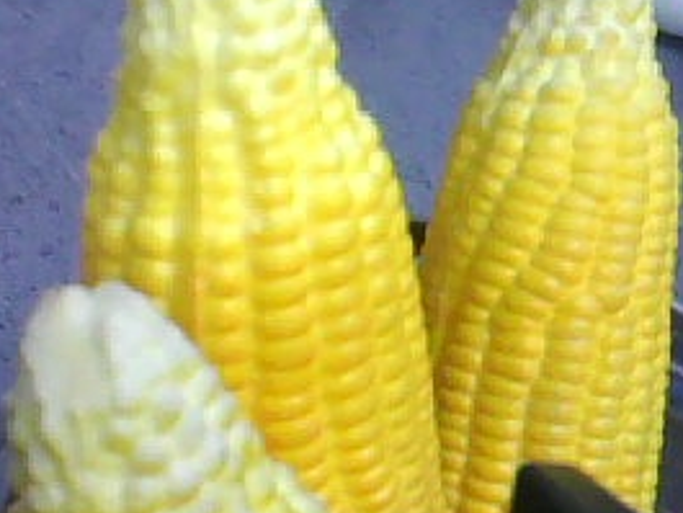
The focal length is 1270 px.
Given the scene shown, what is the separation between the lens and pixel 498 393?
0.752 ft

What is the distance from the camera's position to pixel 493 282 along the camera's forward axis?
0.23m

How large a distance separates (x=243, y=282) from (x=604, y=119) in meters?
0.10

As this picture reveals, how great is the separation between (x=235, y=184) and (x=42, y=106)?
33.1cm

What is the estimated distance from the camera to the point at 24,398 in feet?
0.38

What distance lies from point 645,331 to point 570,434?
0.073 ft

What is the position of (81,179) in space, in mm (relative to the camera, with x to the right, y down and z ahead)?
(-90, -27, 437)

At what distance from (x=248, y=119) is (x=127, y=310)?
1.29 inches

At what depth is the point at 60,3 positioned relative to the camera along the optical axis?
1.654 feet

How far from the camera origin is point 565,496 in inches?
4.42

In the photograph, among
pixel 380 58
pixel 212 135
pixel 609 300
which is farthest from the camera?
pixel 380 58

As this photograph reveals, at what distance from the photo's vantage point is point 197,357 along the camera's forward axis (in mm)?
120

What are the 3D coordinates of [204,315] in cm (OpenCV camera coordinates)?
(-1.6, 0.7, 14.5)

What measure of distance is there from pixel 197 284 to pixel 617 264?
0.339 ft

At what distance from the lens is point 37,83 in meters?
0.46

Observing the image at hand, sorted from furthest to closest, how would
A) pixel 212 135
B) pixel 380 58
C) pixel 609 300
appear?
pixel 380 58
pixel 609 300
pixel 212 135

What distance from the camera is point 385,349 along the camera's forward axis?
0.519ft

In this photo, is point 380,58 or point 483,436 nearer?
point 483,436

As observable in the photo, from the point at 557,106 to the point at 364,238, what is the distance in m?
0.08

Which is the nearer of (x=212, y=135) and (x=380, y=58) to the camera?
(x=212, y=135)

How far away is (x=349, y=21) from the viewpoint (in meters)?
0.61

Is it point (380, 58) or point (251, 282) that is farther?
point (380, 58)

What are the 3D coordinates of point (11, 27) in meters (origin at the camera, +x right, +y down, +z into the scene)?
(-0.126, -0.088, 0.478)
